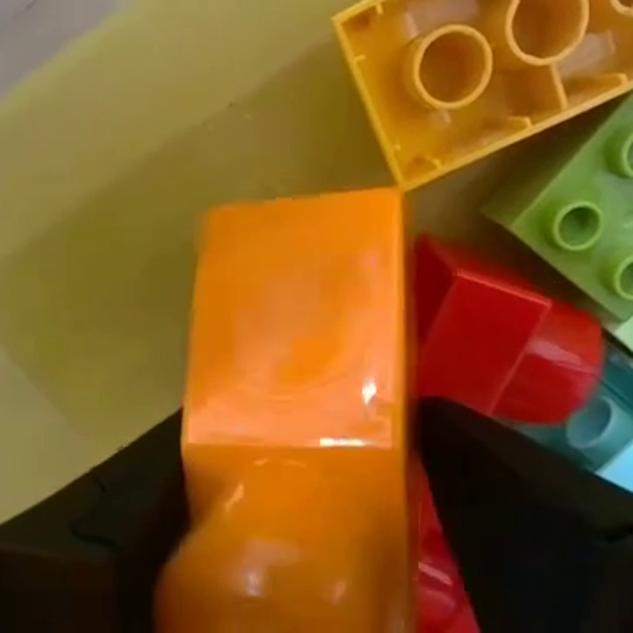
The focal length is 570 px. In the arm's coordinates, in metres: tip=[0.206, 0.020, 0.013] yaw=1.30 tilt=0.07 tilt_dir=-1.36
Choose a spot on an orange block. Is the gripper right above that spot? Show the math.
Orange block: pixel (296, 405)
Spot straight below the gripper: (321, 421)
Offset right in the picture ≈ -0.004 m
Offset up in the picture ≈ 0.020 m
Picture right, in the arm's axes = (cos(yaw), sin(yaw)) = (cos(1.30), sin(1.30)) = (0.267, 0.964)
Picture up, in the arm's axes = (-sin(yaw), cos(yaw)) = (-0.964, 0.267)
Move = offset right · picture right + offset up · picture up = -0.004 · (0.267, 0.964) + 0.020 · (-0.964, 0.267) = (-0.020, 0.001) m
Target = tip + move = (0.206, 0.020) + (-0.020, 0.001) = (0.186, 0.021) m
Length of the move = √((-0.020)² + 0.001²) = 0.02002 m
Lined up (within 0.02 m)? 0.02002 ≥ 0.02, so no
